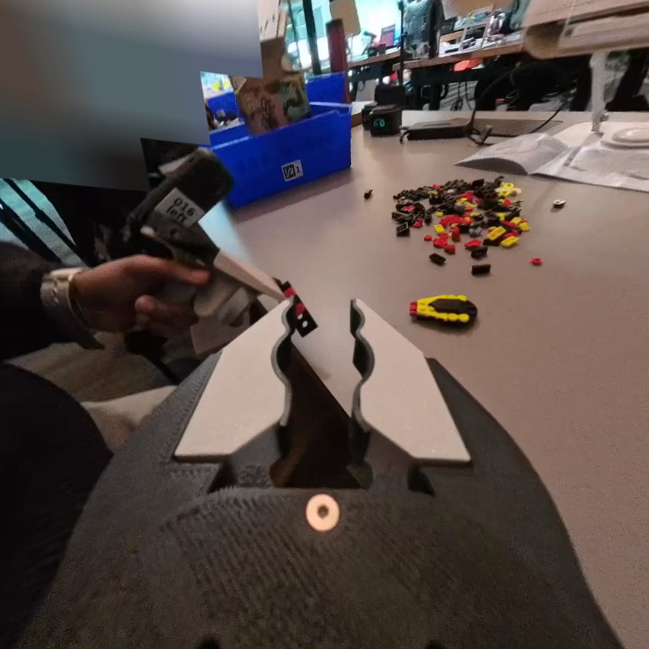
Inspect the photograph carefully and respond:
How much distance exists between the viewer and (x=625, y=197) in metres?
0.315

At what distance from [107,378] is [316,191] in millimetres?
1356

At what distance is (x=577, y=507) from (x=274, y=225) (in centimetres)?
45.0

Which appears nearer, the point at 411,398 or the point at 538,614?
the point at 538,614

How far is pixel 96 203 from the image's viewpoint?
33.46 inches

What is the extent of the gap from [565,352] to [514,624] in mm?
217

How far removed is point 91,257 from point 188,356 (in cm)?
54.1

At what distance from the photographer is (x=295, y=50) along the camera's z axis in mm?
3964

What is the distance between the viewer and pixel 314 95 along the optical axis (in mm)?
792

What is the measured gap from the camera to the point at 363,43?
2596 millimetres

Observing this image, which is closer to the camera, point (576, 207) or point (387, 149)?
point (576, 207)

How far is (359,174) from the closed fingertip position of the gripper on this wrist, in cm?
48.8

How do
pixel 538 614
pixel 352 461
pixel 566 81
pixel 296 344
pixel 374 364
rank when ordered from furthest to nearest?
pixel 566 81 > pixel 296 344 > pixel 352 461 > pixel 374 364 > pixel 538 614

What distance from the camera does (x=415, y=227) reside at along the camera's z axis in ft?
1.170

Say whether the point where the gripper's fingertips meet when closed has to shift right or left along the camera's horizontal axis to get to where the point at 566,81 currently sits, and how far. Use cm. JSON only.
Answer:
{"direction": "right", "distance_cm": 139.7}

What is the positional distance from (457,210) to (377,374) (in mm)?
353

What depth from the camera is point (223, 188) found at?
0.286 m

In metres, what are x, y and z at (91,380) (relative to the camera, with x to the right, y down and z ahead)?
(-1.108, 0.264, 1.293)

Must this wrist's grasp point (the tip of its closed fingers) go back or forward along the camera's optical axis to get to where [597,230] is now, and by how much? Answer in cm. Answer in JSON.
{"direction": "forward", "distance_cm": 13.1}

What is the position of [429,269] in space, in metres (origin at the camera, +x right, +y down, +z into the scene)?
(0.112, -0.058, 0.291)

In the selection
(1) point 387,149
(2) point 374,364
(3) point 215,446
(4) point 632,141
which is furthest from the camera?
(1) point 387,149

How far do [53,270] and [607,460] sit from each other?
1.355 feet

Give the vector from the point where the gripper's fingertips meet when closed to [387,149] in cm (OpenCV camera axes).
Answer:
(14.5, -38.8, 47.3)

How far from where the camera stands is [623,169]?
0.355 m

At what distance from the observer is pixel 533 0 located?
371 millimetres

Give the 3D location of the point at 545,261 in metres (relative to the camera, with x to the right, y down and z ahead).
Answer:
(0.216, -0.062, 0.266)

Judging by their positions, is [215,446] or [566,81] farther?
[566,81]
